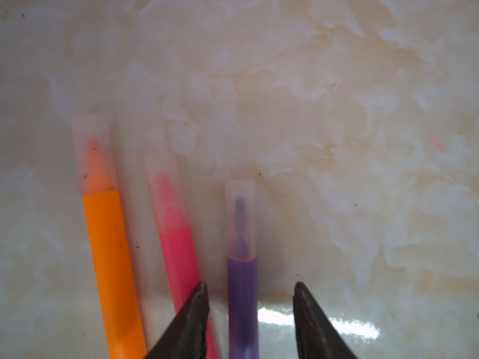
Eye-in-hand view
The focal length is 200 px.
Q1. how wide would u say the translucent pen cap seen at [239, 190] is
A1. 15 mm

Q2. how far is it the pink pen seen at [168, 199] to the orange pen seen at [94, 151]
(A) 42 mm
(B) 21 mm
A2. A

